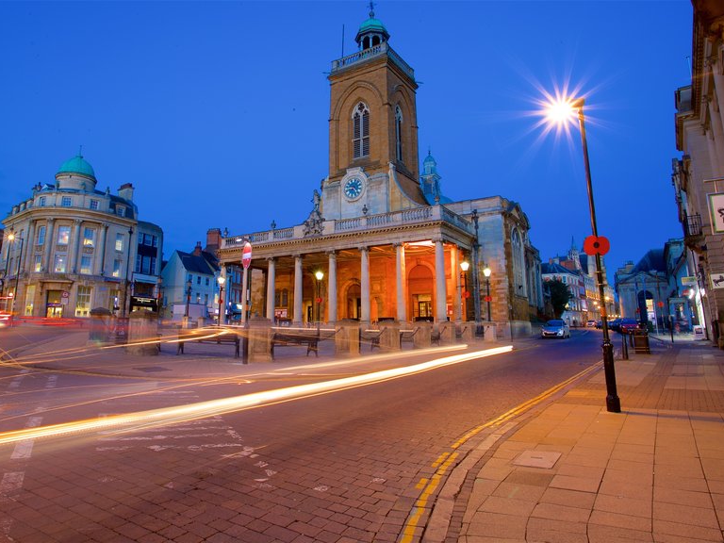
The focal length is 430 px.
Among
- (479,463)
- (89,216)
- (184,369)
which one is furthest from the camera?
(89,216)

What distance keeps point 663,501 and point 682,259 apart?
57.8 metres

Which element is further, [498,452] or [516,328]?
[516,328]

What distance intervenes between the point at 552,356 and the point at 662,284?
73.9 metres

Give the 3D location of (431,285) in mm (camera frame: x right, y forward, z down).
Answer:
(6608, 43038, 1315)

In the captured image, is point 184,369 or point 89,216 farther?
point 89,216

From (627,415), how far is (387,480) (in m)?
5.27

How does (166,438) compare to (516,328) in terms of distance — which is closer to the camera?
(166,438)

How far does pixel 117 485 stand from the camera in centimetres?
420

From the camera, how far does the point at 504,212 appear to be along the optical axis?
4205 cm

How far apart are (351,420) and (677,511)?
455 centimetres

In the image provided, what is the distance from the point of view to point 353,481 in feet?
15.0

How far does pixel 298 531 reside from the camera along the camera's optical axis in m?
3.43

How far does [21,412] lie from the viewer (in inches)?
280

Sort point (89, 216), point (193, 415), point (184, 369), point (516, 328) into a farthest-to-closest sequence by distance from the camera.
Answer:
point (89, 216) > point (516, 328) > point (184, 369) > point (193, 415)

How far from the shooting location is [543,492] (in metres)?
4.19

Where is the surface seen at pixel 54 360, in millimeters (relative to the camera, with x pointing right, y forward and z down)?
(-11217, 14961, 3239)

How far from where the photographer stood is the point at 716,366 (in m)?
15.7

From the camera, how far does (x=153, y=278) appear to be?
61.8 m

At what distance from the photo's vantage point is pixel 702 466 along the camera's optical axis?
5.02 m

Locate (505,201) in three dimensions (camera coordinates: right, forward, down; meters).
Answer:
(13.57, 42.80, -6.73)

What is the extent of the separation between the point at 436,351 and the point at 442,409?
14567mm

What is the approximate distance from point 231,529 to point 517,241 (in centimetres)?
4745
